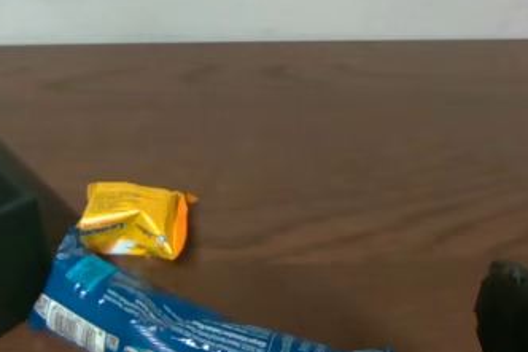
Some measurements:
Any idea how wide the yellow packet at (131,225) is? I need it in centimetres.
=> 4.1 centimetres or so.
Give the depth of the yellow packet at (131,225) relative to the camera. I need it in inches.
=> Looks like 12.1 inches.
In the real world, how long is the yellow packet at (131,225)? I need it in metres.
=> Around 0.061 metres, longest side.
